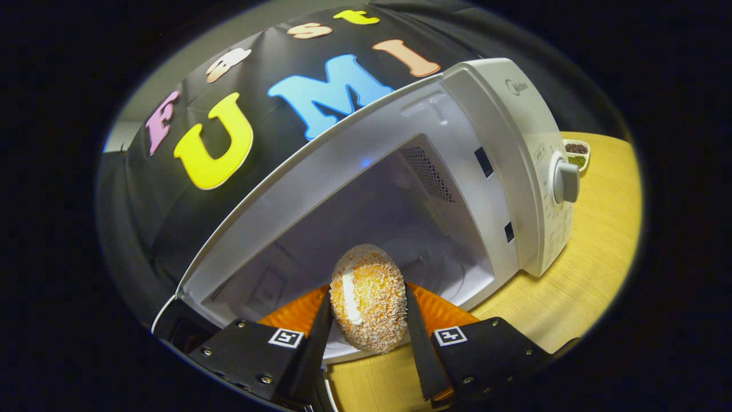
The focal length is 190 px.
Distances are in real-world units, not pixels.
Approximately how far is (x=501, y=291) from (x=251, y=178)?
2.029ft

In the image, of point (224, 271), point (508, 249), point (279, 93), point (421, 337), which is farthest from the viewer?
point (279, 93)

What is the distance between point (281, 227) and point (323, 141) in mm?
54

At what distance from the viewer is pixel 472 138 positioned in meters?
0.096

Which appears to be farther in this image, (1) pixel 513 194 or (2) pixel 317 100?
(2) pixel 317 100

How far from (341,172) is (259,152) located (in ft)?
1.620

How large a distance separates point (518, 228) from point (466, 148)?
0.096 m

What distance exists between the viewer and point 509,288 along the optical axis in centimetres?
14.8

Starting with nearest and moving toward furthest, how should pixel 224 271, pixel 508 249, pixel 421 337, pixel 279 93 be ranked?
pixel 421 337 < pixel 224 271 < pixel 508 249 < pixel 279 93

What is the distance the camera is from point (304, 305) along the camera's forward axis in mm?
102

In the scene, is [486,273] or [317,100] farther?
[317,100]

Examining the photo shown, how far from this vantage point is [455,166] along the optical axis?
10.2cm

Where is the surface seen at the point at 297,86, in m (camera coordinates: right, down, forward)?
(-0.217, -0.436, 0.418)

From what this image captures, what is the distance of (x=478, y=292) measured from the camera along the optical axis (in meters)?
0.145

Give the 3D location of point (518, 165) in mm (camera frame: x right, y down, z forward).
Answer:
(100, -34, 87)

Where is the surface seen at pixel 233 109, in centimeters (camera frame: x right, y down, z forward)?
(-43.4, -36.9, 38.6)

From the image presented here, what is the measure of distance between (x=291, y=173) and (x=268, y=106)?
54.5cm

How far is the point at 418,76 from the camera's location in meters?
0.460

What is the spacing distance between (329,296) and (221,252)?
0.084m

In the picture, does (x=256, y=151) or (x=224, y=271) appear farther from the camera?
(x=256, y=151)

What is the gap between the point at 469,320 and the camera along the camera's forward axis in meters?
0.072

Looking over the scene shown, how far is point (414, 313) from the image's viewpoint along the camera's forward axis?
9.2cm

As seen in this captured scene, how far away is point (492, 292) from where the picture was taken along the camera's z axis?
15.2cm
